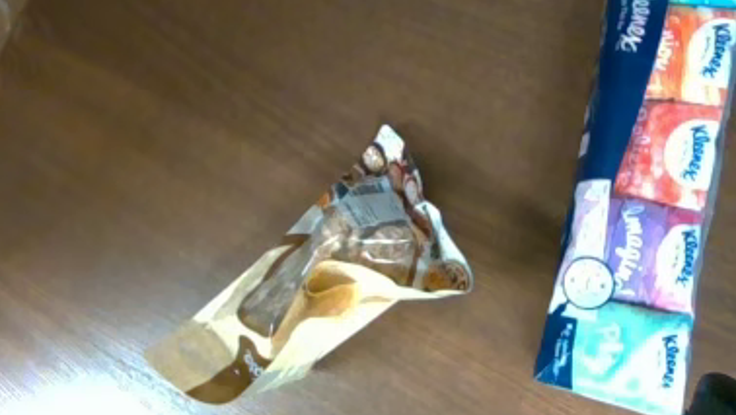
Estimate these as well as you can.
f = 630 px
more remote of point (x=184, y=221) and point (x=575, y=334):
point (x=184, y=221)
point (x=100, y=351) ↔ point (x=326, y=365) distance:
186 mm
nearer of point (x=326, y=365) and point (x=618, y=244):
point (x=618, y=244)
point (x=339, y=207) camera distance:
409 mm
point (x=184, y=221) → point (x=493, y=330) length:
241 mm
